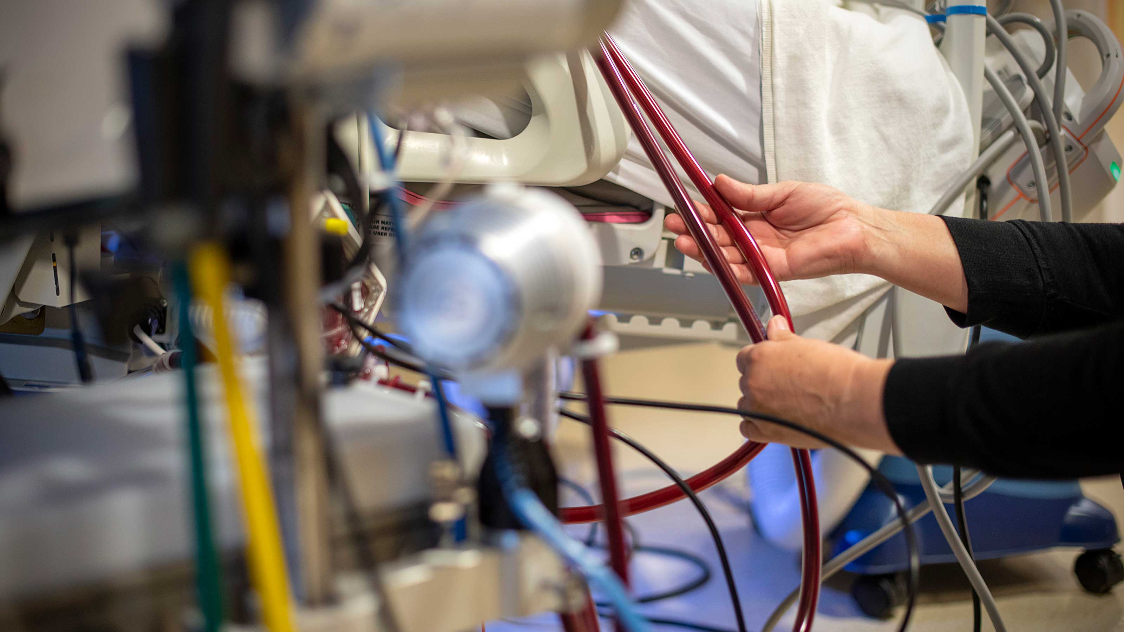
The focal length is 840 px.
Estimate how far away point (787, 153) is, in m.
1.04
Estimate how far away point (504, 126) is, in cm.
104.8
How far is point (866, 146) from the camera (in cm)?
106.8
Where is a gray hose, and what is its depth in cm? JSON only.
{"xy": [874, 542], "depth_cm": 92.4}
